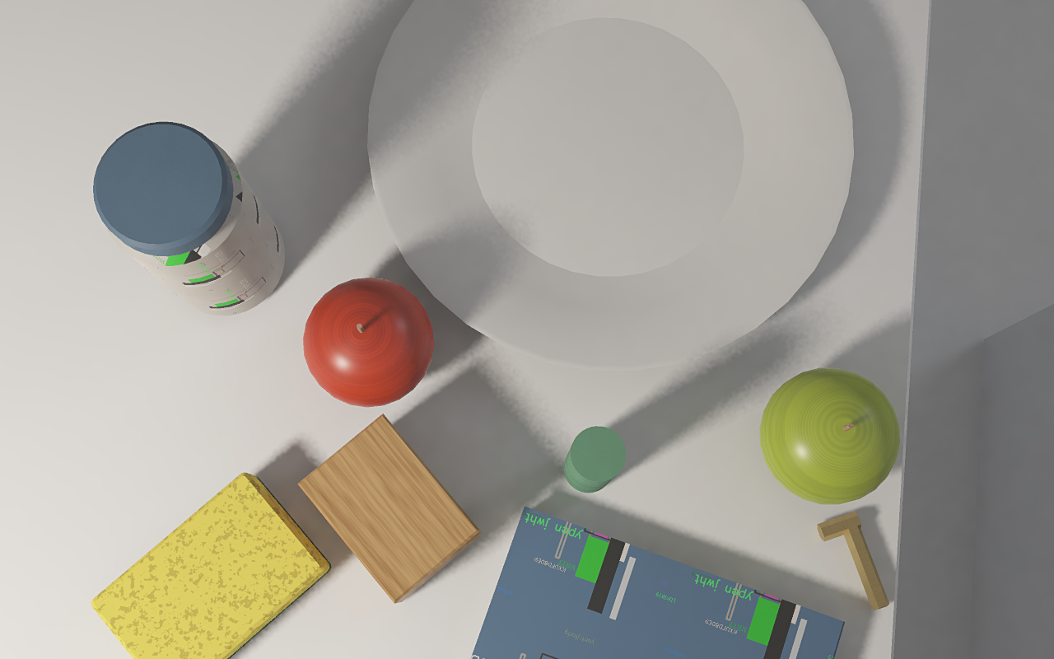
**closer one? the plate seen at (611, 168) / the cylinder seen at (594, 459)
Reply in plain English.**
The cylinder, it seems.

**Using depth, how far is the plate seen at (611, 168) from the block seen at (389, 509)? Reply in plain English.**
Straight line: 22.1 cm.

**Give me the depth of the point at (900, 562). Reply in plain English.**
It's about 150.4 cm away.

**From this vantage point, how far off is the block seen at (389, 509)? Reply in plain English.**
The block seen at (389, 509) sits about 59.4 cm away.

